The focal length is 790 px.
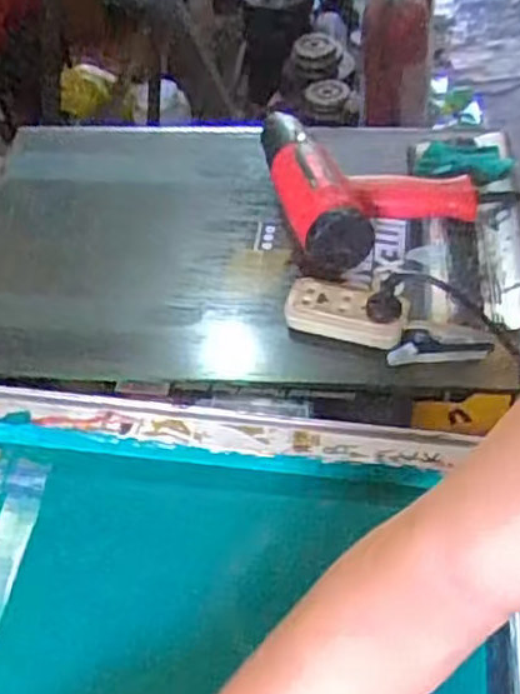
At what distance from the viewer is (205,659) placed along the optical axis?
1.945 feet

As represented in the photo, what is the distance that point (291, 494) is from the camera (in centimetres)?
64.0

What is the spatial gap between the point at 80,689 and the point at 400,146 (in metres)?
0.68

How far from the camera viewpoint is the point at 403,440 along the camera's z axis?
0.65 metres

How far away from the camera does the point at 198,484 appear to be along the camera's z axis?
0.65 meters

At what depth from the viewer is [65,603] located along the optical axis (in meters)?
0.60

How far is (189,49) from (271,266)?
200.7cm

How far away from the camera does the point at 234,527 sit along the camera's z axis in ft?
2.08

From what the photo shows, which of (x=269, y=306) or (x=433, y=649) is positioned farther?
(x=269, y=306)

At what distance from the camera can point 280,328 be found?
802 millimetres

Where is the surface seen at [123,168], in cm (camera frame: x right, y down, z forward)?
(-16.0, -20.8, 96.4)

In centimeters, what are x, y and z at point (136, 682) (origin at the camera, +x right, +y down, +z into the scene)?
(-9.3, 25.2, 58.1)

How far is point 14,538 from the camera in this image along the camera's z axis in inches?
24.53

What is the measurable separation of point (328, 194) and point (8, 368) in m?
0.37

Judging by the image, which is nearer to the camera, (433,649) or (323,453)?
(433,649)

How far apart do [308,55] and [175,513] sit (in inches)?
70.33

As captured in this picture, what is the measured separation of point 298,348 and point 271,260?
128 millimetres

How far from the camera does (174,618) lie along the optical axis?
60.3 centimetres

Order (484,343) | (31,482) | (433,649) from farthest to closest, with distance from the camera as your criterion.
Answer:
(484,343) → (31,482) → (433,649)

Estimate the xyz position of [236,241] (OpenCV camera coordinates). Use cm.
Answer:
(-2.5, -11.5, 89.5)

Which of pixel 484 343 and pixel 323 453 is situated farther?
pixel 484 343

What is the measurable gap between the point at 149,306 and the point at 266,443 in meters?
0.24

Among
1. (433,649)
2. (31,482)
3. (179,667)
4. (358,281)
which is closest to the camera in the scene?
(433,649)
